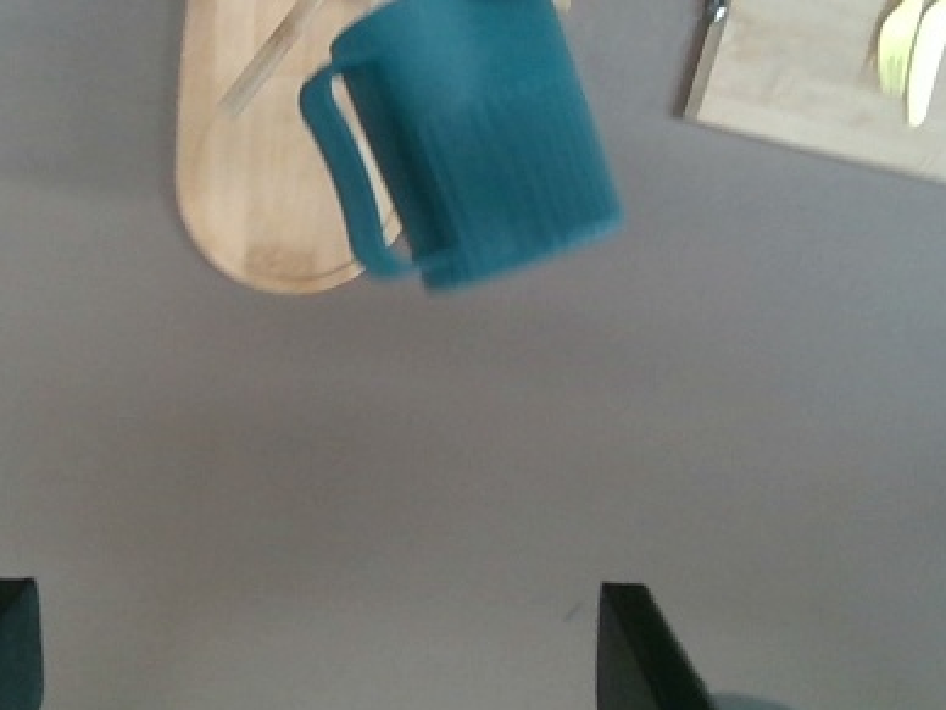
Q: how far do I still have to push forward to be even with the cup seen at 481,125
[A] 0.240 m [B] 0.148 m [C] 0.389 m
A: [B] 0.148 m
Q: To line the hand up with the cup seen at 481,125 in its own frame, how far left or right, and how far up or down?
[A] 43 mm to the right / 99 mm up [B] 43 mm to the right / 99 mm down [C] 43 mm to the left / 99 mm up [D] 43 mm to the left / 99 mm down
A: [A] 43 mm to the right / 99 mm up
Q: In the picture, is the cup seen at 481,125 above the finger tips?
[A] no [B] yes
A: [B] yes
